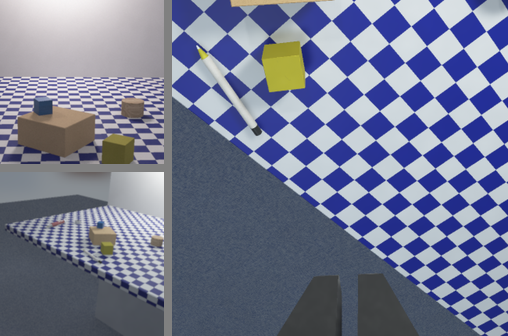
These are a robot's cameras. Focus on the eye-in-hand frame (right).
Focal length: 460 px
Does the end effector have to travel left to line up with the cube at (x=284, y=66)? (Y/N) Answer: Y
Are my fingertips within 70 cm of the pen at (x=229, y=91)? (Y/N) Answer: Y
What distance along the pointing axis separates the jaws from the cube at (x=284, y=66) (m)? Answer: 0.302
